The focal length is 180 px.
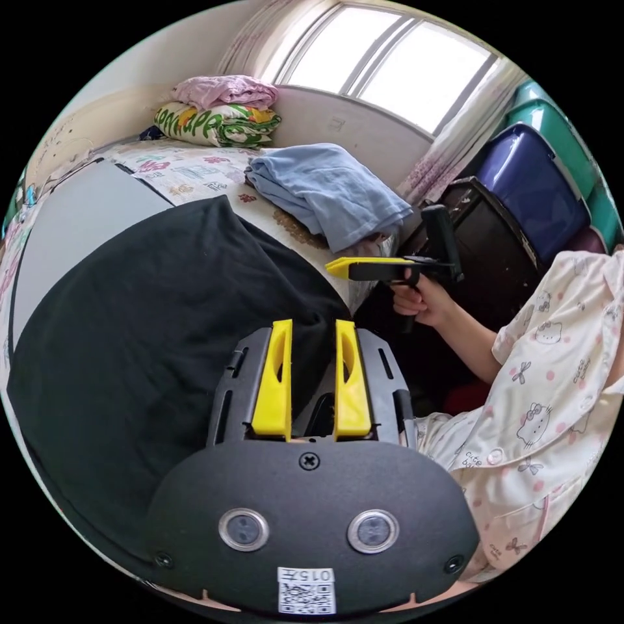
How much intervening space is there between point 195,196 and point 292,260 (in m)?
0.44

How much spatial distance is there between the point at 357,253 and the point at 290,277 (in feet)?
1.08

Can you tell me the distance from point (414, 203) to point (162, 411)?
1.56 m

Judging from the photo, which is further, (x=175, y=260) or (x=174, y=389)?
(x=175, y=260)

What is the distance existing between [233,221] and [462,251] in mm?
869

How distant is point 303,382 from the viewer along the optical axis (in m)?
0.26

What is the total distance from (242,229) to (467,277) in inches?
33.82

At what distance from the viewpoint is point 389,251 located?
0.92 m

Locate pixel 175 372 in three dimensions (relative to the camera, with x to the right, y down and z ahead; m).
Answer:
(-0.185, 0.072, 0.197)

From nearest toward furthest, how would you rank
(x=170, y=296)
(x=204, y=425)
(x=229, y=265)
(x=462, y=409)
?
1. (x=204, y=425)
2. (x=170, y=296)
3. (x=229, y=265)
4. (x=462, y=409)

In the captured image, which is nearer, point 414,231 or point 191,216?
point 191,216

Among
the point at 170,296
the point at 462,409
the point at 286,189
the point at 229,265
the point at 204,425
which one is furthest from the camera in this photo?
the point at 462,409

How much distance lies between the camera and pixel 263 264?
13.72 inches

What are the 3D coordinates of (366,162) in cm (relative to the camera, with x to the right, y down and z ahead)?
(43.8, -128.8, 114.7)

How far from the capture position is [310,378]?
266 mm

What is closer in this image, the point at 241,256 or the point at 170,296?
the point at 170,296

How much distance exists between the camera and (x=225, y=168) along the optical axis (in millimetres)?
675

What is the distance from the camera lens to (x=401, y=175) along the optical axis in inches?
41.03

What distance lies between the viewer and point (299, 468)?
0.04 metres

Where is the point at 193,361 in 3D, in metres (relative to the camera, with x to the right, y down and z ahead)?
(-0.166, 0.060, 0.215)

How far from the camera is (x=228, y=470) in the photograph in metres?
0.04

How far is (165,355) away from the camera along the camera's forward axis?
0.657 ft

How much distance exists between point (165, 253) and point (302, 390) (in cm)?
35.6
